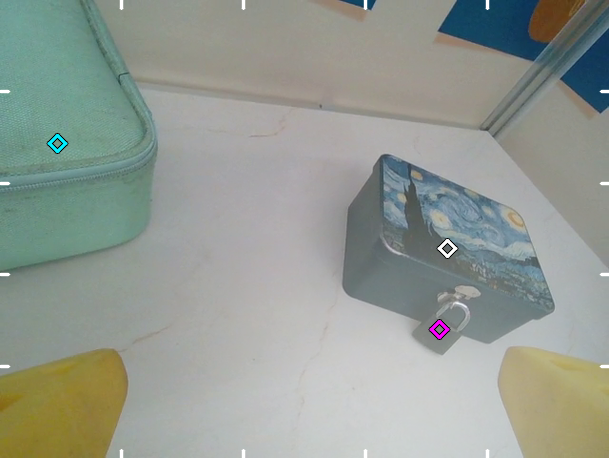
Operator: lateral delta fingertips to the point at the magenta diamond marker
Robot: Right 11.4 cm
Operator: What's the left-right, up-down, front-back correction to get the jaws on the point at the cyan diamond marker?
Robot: Left 14.1 cm / up 2.5 cm / forward 13.8 cm
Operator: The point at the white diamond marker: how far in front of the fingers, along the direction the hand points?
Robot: 20.7 cm
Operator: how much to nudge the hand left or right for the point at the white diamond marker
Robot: Right 11.7 cm
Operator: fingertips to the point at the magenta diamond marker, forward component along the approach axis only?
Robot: 18.6 cm
